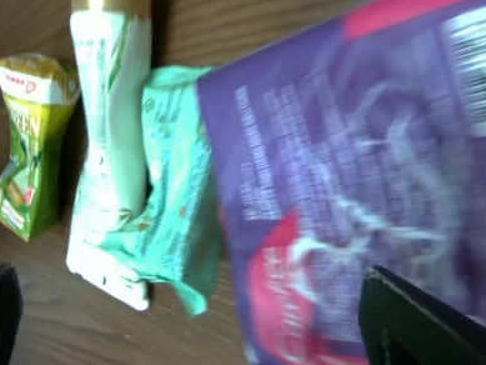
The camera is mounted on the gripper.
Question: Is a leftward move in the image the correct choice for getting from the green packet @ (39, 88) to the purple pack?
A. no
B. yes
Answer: A. no

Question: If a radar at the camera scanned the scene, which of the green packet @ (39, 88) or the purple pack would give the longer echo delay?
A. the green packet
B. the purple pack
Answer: A. the green packet

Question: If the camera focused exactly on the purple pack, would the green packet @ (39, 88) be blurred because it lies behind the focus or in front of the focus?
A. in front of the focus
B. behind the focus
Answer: B. behind the focus

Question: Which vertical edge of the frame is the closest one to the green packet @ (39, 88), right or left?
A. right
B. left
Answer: B. left

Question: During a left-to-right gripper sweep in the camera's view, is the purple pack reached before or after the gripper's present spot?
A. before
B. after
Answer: B. after

